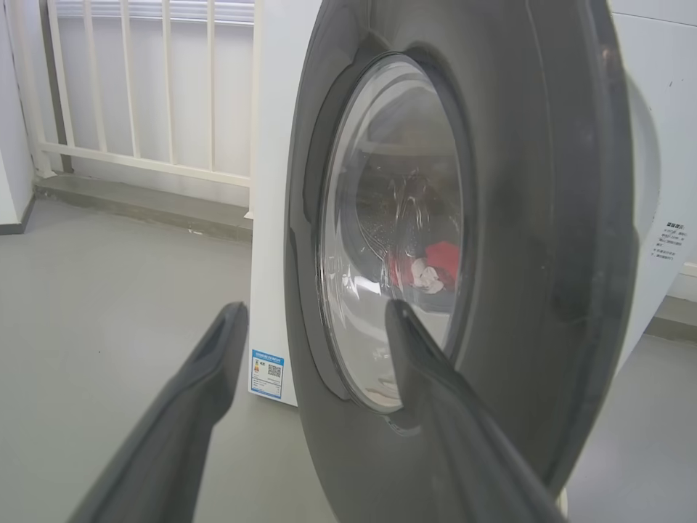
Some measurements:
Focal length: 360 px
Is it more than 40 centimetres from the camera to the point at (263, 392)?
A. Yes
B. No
A.
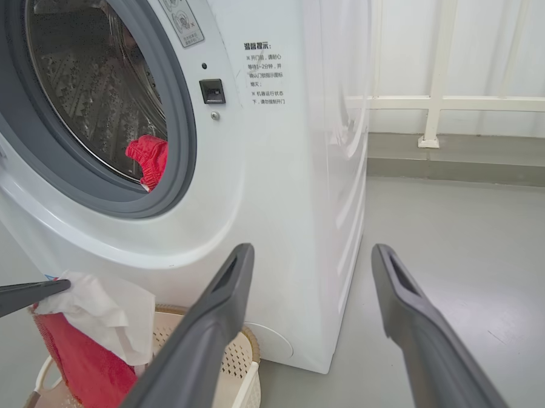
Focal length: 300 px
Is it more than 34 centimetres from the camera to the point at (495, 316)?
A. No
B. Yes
B.
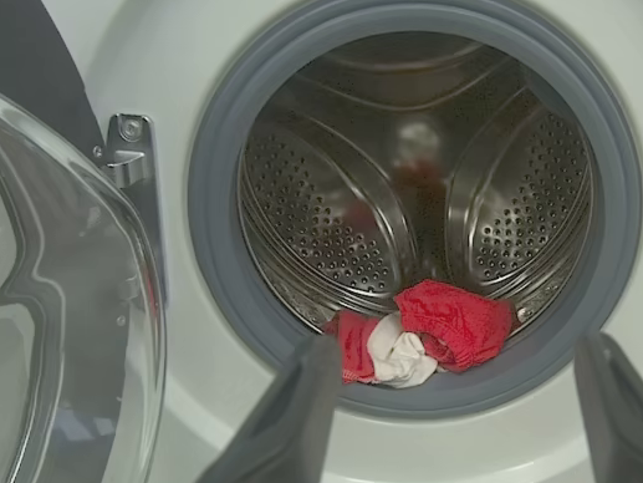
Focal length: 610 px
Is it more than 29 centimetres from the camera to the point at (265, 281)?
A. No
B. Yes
B.
